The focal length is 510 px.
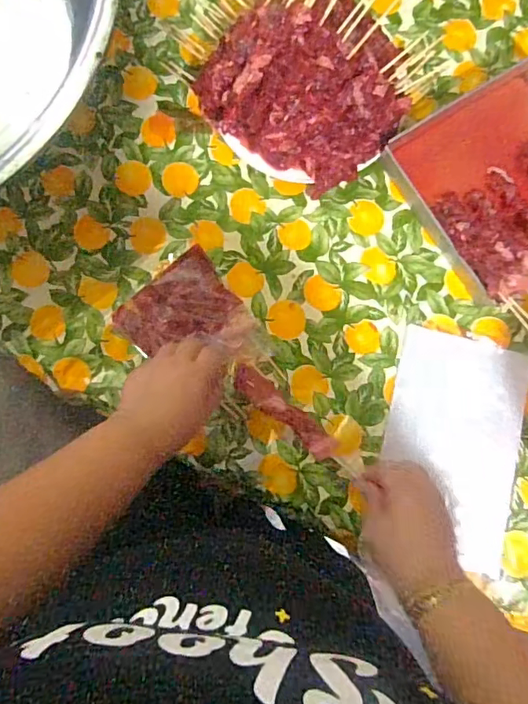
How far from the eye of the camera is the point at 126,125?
629mm

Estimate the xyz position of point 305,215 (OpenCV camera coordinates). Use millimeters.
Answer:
(51, -177, 638)

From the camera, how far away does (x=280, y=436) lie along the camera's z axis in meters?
0.626

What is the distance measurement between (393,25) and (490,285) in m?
0.378

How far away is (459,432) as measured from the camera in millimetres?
636

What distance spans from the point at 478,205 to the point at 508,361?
0.195 meters

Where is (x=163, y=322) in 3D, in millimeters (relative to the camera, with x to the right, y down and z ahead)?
(-121, -38, 598)

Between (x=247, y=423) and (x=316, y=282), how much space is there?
0.629 ft

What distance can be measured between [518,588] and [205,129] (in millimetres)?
663

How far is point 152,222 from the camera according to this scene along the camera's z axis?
24.82 inches

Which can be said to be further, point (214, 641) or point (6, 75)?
point (6, 75)

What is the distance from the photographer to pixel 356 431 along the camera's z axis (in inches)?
24.88

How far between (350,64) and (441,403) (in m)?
0.407

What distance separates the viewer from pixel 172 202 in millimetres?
633

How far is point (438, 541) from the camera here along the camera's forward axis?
482 mm

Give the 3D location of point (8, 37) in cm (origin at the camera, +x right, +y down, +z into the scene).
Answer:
(-34.1, -42.0, 61.9)

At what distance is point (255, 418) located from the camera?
62.7cm

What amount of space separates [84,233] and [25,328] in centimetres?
13.7

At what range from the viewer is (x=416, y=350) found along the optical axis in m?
0.640

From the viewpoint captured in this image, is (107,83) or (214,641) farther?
(107,83)
